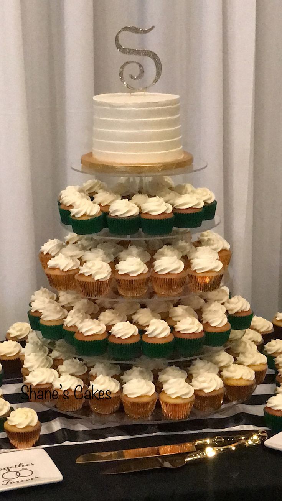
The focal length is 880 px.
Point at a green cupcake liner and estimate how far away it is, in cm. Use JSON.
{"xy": [88, 225], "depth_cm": 166.8}
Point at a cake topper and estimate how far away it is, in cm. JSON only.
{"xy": [137, 53], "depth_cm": 175.8}
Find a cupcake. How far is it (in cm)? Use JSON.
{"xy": [215, 324], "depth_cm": 172.6}
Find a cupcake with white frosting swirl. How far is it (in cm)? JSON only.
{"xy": [156, 216], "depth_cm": 164.8}
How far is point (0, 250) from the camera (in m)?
2.131
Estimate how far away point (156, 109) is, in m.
1.668
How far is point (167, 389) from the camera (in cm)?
166.5
